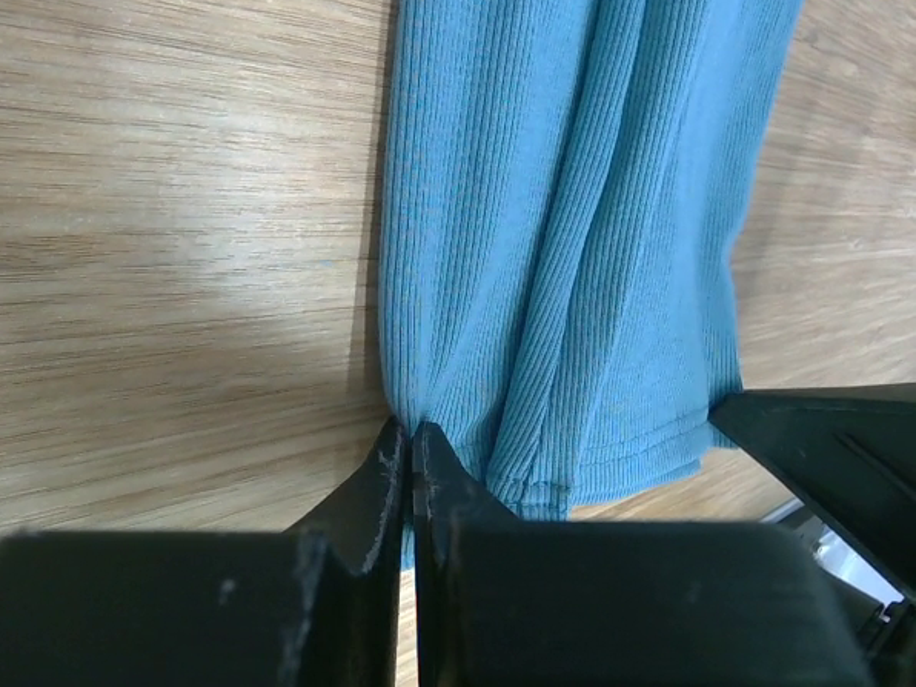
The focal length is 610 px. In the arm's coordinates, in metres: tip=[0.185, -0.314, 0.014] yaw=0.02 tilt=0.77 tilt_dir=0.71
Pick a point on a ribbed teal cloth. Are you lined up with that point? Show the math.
Ribbed teal cloth: pixel (575, 136)
Spot straight below the gripper: (399, 426)
Gap right in the picture: about 0.047 m
Gap up in the picture: about 0.068 m
Picture right, in the arm's axes = (cos(yaw), sin(yaw)) = (cos(0.02), sin(0.02)) = (1.000, 0.020)
Picture up, in the arm's axes = (-sin(yaw), cos(yaw)) = (-0.020, 1.000)
Move = gap right * picture right + gap up * picture up = 0.047 * (1.000, 0.020) + 0.068 * (-0.020, 1.000) = (0.046, 0.069) m
Target = tip + move = (0.185, -0.314) + (0.046, 0.069) = (0.231, -0.245) m
Distance to move = sqrt(0.046^2 + 0.069^2) = 0.083 m
Lined up (within 0.02 m)? 0.083 >= 0.02, so no
